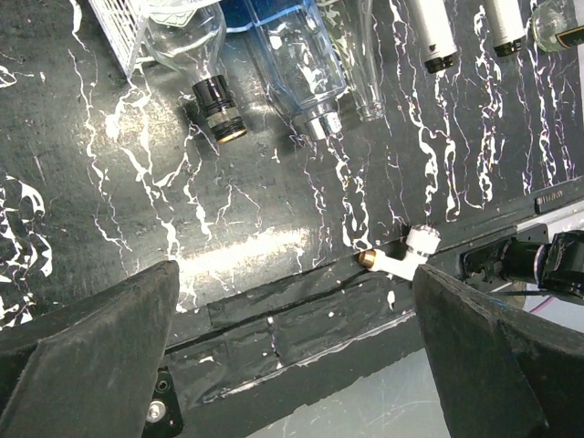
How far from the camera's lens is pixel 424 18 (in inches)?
12.80

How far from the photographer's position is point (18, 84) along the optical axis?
1.056 ft

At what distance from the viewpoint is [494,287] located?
1.903 ft

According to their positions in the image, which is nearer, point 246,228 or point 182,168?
point 182,168

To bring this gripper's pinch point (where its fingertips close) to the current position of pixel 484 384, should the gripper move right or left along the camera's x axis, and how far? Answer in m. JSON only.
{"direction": "right", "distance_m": 0.044}

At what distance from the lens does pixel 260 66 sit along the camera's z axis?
0.41 m

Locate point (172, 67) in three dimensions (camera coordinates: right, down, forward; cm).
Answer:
(-10.2, -12.9, 34.0)

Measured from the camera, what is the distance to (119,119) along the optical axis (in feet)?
1.17

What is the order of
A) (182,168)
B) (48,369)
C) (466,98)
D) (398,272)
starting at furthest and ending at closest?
(466,98), (398,272), (182,168), (48,369)

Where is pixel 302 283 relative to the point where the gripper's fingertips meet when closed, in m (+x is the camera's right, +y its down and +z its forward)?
(0.011, 0.055, 0.305)

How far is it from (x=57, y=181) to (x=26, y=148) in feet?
0.11

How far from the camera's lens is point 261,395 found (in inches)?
16.82

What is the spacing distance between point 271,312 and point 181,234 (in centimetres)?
13.4

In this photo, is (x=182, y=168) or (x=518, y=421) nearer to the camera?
(x=518, y=421)

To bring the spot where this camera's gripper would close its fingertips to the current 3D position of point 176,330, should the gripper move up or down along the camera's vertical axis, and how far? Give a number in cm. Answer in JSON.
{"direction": "down", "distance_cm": 9.3}

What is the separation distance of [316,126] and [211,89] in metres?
0.11

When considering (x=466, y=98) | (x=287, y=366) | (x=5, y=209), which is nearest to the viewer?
(x=5, y=209)

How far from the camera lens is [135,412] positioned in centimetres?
11.2

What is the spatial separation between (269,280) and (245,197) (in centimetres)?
9.3

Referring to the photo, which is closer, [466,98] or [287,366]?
[287,366]

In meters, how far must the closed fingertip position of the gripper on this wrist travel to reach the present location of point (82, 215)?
0.27

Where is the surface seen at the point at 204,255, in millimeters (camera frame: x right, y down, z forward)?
(-86, 36, 395)

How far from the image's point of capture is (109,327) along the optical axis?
0.10m

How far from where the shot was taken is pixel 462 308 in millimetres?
103

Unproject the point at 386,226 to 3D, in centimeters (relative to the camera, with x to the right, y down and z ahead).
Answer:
(11.9, 1.0, 49.5)

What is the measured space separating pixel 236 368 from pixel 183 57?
0.31 meters

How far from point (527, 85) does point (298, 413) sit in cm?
58.6
